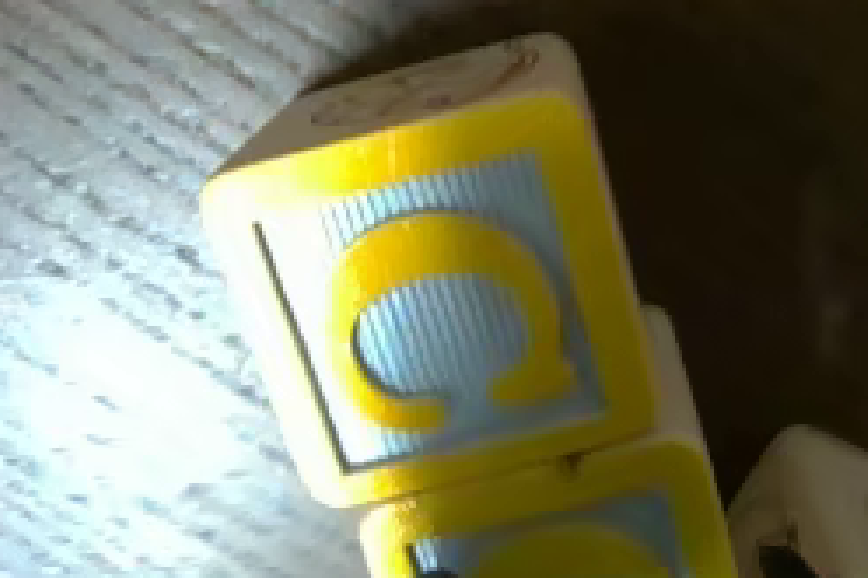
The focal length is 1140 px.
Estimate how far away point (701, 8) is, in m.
0.113
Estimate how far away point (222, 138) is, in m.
0.115
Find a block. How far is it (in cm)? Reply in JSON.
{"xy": [407, 211], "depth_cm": 8.5}
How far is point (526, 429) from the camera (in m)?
0.090
